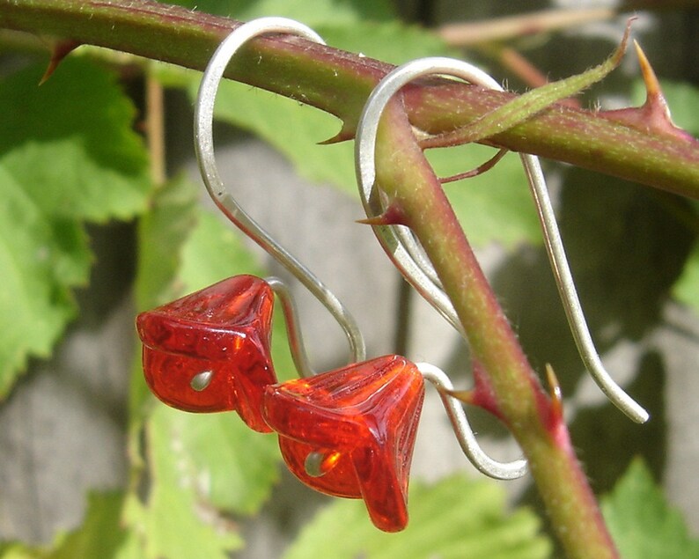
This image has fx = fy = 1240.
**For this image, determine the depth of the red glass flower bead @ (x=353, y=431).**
About 0.067 m.

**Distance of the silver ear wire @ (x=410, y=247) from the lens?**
About 0.076 m.

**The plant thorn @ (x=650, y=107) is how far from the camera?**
About 0.067 m.

